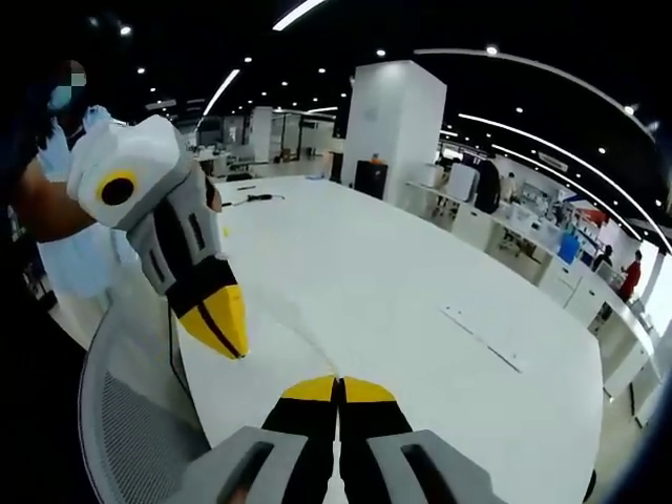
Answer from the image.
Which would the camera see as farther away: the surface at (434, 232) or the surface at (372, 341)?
the surface at (434, 232)
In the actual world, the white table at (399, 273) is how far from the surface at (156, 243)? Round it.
approx. 62 cm
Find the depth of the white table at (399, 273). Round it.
approx. 66 cm
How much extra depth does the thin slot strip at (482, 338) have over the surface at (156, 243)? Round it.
approx. 32 cm
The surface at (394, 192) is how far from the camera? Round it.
approx. 275 cm
